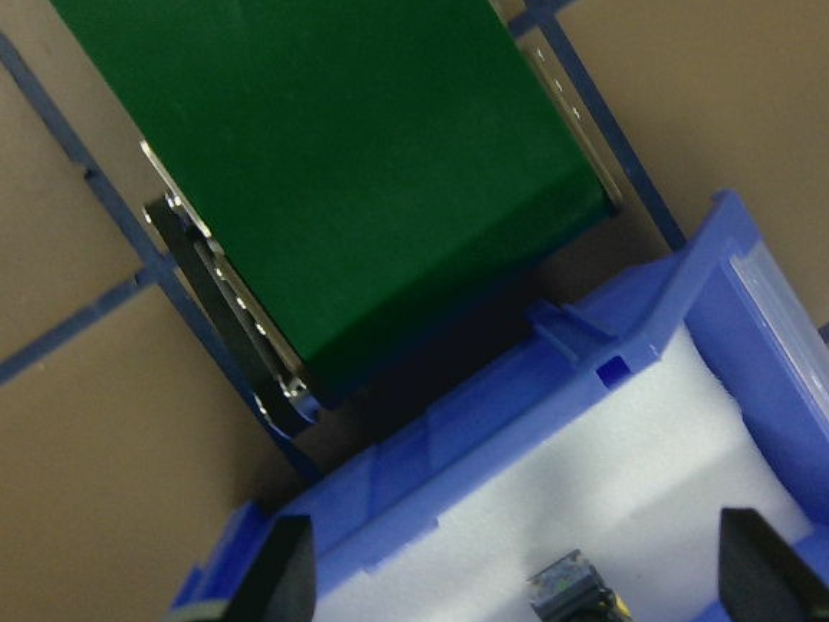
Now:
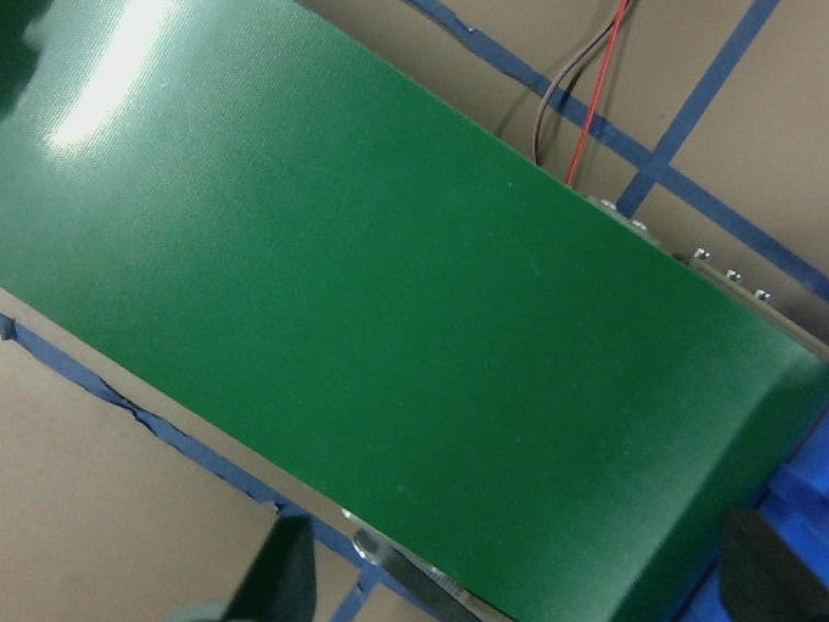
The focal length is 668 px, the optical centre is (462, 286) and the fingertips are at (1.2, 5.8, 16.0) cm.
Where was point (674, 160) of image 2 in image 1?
[560, 13]
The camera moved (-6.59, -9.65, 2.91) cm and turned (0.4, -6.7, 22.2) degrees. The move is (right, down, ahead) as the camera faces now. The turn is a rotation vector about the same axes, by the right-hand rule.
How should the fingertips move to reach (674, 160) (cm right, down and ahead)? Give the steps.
In image 1: (560, 13)
Lens distortion: small
Corrected for the turn = (560, 13) rotated by (-0.4, 6.7, -22.2) degrees = (527, -18)
Disparity in y = -18 - 160 = -178 px
Pixels from centre = -18 - 286 = -304 px
Depth = (focal length × move down - pixels from centre × move ahead) / disparity = (668 × (-9.65) - (-304) × 2.91) / (-178) = (-6446.2 - (-884.64)) / (-178) = -5561.56 / (-178) = 31.2 cm
Right of the camera = (x - centre x) × depth / focal length = (674 - 462) × 31.2 / 668 = 9.9 cm
Down from the camera = (y - centre y) × depth / focal length = (160 - 286) × 31.2 / 668 = -5.9 cm
Offset = (right, down, depth) - fingertips = (9.9, -5.9, 31.2) - (1.2, 5.8, 16.0) = (8.7, -11.7, 15.2) cm
Would closing now pinch that exact spot? no
